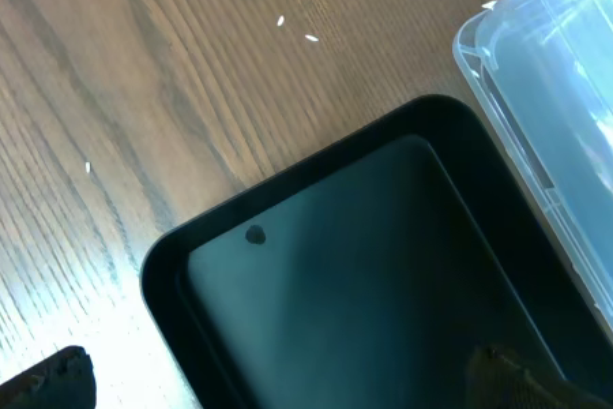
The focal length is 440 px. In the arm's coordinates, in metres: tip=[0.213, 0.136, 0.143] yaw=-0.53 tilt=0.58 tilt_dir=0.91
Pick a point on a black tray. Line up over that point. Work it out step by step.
Black tray: pixel (331, 291)
Where the gripper would land: (252, 304)
Error right in the image ≈ 0.045 m
Error up in the image ≈ 0.008 m
Image right, in the arm's axes = (cos(yaw), sin(yaw)) = (cos(-0.53), sin(-0.53)) = (0.863, -0.506)
Image up, in the arm's axes = (-sin(yaw), cos(yaw)) = (0.506, 0.863)
Move = error right × image right + error up × image up = 0.045 × (0.863, -0.506) + 0.008 × (0.506, 0.863) = (0.043, -0.016) m
Goal = tip + move = (0.213, 0.136) + (0.043, -0.016) = (0.256, 0.120) m
Length of the move = √(0.043² + (-0.016)²) = 0.046 m
Lined up before moving (within 0.02 m)? 0.046 ≥ 0.02, so no
